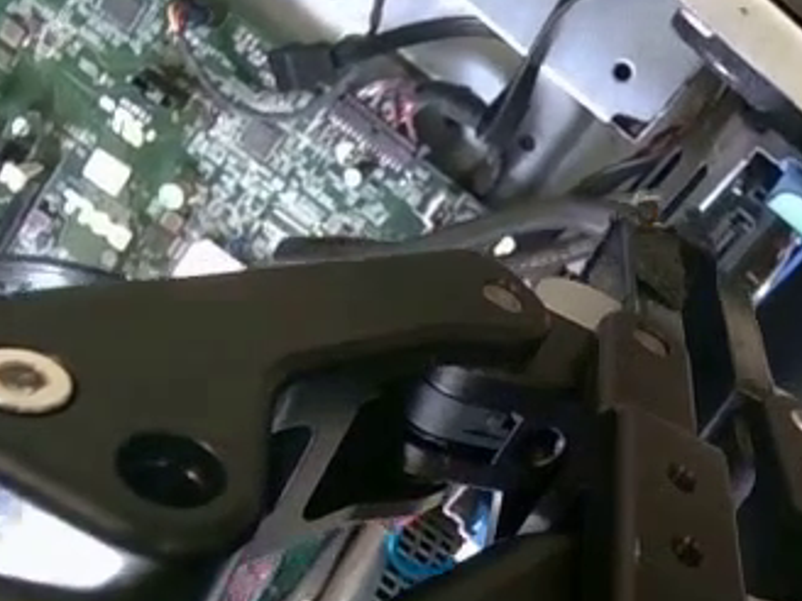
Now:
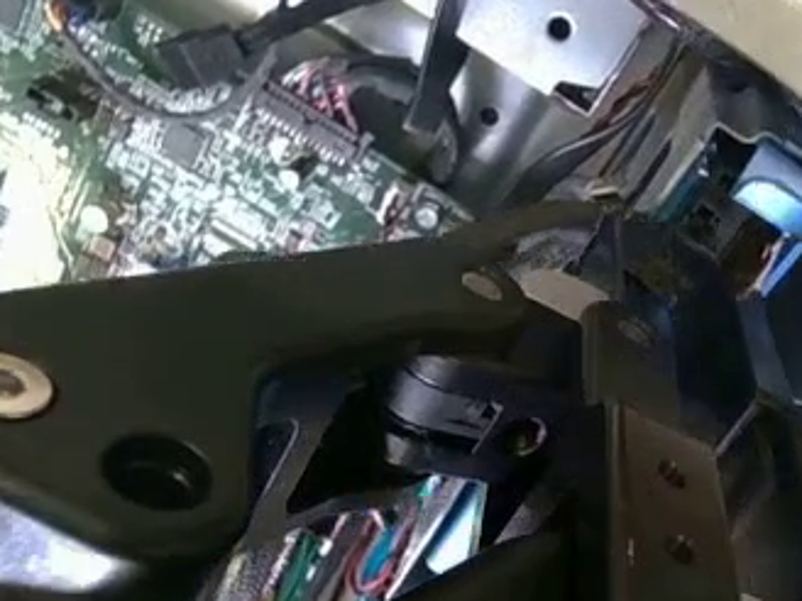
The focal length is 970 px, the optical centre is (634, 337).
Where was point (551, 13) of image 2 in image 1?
[617, 59]
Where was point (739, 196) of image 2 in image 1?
[772, 204]
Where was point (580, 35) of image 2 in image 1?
[638, 79]
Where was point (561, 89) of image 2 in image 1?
[617, 119]
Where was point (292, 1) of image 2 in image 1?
[379, 29]
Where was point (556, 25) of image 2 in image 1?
[620, 69]
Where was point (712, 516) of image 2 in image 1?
on the gripper
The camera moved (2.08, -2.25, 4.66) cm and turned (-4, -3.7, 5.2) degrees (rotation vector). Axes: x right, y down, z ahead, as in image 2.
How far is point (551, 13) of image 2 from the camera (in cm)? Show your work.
Same point in image 1: (617, 59)
Lens distortion: small
Without the rotation = (617, 59) rotated by (4, 3.7, -5.2) degrees = (651, -16)
Disparity in x = 651 - 551 = 100 px
Pixels from centre = 651 - 634 = 17 px
Depth = (focal length × move right - pixels from centre × move ahead) / disparity = (970 × 2.08 - 17 × 4.66) / 100 = (2017.6 - 79.22) / 100 = 1938.38 / 100 = 19.4 cm
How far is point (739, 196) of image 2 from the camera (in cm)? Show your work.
Same point in image 1: (772, 204)
Lens distortion: small
Without the rotation = (772, 204) rotated by (4, 3.7, -5.2) degrees = (823, 117)
Disparity in x = 823 - 739 = 84 px
Pixels from centre = 823 - 634 = 189 px
Depth = (focal length × move right - pixels from centre × move ahead) / disparity = (970 × 2.08 - 189 × 4.66) / 84 = (2017.6 - 880.74) / 84 = 1136.86 / 84 = 13.5 cm
